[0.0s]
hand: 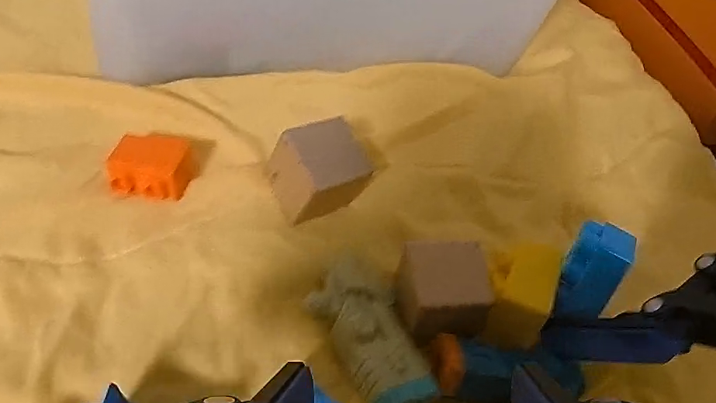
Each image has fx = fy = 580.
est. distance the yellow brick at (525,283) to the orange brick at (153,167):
14.7 cm.
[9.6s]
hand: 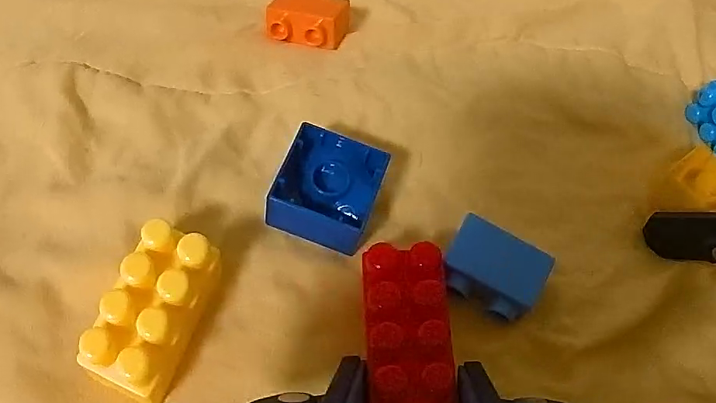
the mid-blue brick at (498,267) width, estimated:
3.2 cm.
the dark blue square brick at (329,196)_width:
3.2 cm.
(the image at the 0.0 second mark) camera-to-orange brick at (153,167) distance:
20.5 cm.
